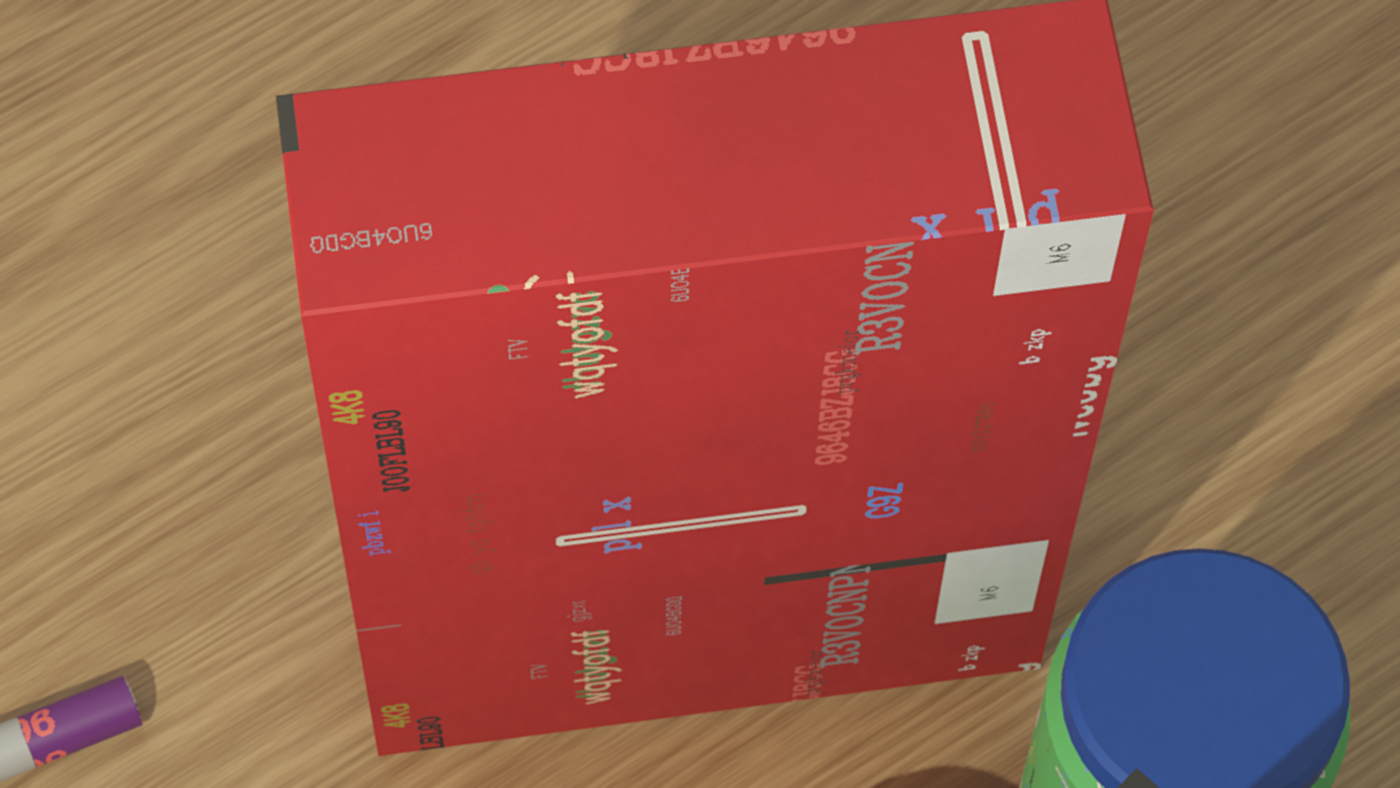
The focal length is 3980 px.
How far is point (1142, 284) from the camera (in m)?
1.11
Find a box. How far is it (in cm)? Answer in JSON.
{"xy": [714, 363], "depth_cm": 86.2}
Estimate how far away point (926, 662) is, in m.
1.05
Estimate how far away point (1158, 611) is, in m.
0.96
